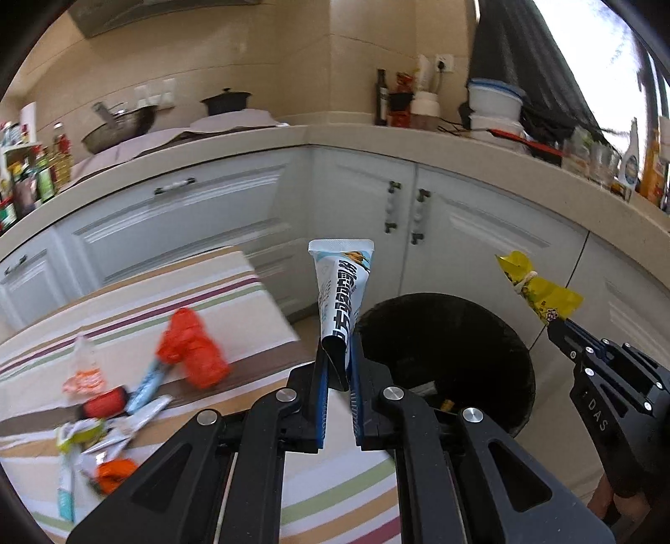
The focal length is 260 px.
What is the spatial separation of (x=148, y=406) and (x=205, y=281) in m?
0.203

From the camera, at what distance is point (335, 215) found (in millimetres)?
748

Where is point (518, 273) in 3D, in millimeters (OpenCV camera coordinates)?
(150, -7, 177)

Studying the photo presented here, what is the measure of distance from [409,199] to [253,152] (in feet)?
1.457

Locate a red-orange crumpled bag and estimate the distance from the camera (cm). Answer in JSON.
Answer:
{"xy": [193, 356], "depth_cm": 17.7}

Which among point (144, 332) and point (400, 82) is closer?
point (144, 332)

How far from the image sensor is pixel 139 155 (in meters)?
0.452

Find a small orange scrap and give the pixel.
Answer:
(112, 470)

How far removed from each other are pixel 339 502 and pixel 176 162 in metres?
0.709

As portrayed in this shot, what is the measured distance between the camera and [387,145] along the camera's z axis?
18.32 inches

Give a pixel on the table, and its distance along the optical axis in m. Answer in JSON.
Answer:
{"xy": [235, 293], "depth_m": 0.301}

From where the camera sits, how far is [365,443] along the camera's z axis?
0.066 m

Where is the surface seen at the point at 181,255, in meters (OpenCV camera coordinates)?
(-0.456, -0.074, 0.640)

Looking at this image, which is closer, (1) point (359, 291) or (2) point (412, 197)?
(1) point (359, 291)

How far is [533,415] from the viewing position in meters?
0.371

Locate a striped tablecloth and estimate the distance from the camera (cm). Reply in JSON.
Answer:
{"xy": [138, 305], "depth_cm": 27.5}

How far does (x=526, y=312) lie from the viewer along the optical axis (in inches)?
14.12

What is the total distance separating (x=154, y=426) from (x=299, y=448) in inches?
7.11

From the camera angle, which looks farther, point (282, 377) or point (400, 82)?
point (400, 82)

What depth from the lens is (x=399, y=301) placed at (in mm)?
392

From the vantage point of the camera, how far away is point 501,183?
306 mm

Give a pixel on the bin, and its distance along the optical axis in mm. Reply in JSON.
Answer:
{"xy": [481, 334], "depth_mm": 378}
